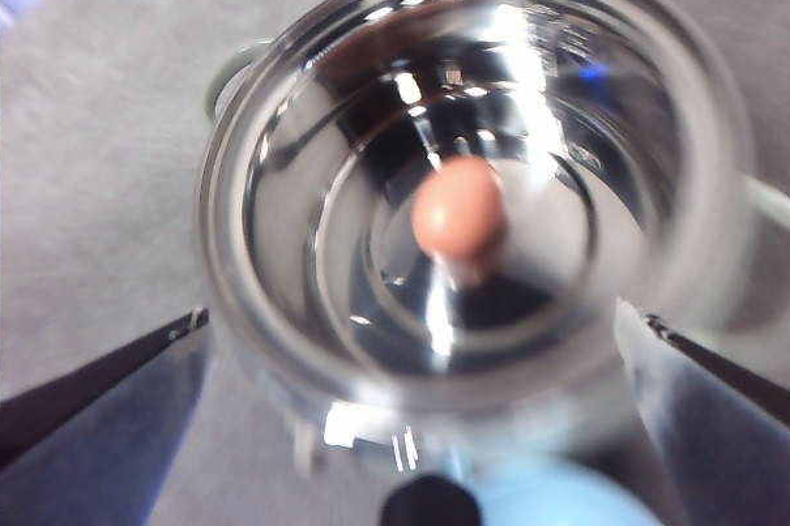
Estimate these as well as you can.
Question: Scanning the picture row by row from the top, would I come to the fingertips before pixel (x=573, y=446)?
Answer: yes

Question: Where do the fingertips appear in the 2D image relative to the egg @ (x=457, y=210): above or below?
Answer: below

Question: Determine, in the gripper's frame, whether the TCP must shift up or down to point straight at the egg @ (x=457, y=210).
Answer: down

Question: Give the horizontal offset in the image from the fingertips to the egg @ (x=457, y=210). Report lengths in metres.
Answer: right: 0.018

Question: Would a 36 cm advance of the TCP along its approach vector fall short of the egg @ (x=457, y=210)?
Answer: no

